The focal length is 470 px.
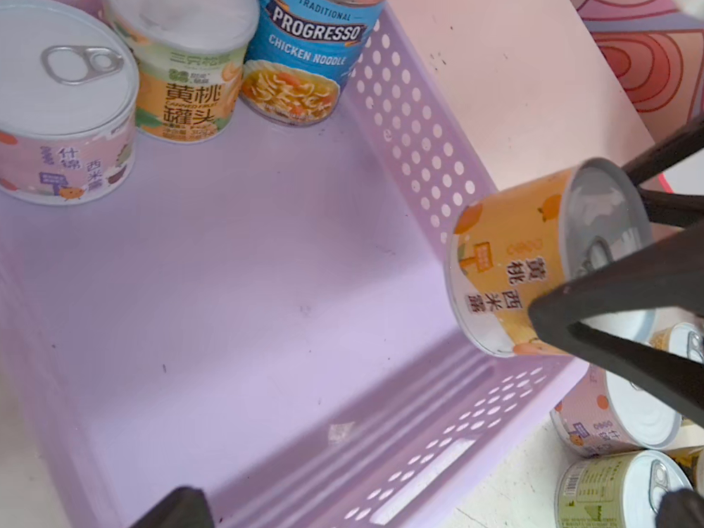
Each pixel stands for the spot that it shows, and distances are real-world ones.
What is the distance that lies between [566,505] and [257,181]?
297 mm

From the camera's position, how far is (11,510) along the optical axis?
23.4 cm

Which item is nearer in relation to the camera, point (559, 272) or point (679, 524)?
point (679, 524)

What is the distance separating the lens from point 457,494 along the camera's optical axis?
0.701 ft

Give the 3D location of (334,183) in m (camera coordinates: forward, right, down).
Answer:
(0.352, -0.010, -0.056)

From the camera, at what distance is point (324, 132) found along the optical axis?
367 millimetres

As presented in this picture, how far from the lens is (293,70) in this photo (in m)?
0.31

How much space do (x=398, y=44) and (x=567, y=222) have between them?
211 millimetres

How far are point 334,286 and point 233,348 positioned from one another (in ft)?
0.24

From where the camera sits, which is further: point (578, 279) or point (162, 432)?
point (162, 432)

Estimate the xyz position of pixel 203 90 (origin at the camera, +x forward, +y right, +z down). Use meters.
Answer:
(0.284, -0.081, -0.093)

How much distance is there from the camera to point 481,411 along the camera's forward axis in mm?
279

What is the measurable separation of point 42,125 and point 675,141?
0.917ft

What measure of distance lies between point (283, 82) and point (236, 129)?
0.155ft

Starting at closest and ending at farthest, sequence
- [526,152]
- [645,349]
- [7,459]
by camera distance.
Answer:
[645,349]
[7,459]
[526,152]

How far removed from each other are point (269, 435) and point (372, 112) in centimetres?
22.6

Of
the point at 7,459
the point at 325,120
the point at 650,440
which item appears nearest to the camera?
the point at 7,459

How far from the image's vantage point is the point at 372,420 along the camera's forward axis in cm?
29.9

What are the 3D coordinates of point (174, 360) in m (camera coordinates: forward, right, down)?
(0.275, -0.092, 0.048)

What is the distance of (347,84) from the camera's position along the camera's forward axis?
14.83 inches

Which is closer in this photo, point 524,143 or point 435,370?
point 435,370

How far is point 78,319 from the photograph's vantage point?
26.8 cm

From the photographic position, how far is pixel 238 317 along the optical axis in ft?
0.97
